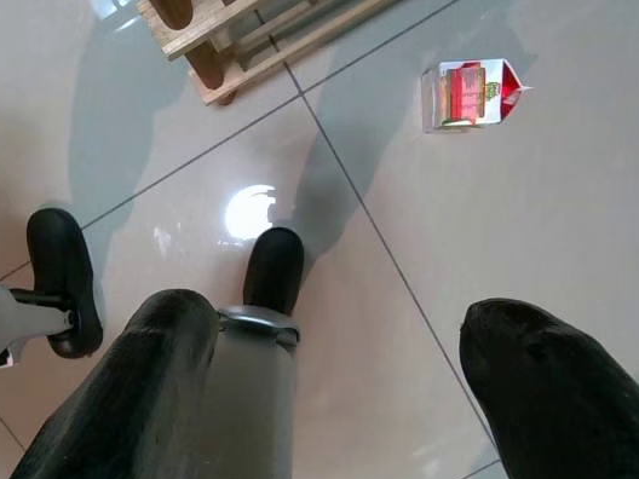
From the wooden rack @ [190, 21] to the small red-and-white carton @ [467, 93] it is 333 mm.
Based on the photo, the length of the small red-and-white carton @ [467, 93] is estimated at 114 mm.
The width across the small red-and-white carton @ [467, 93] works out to 70 mm.
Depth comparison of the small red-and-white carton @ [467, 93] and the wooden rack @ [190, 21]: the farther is the small red-and-white carton.
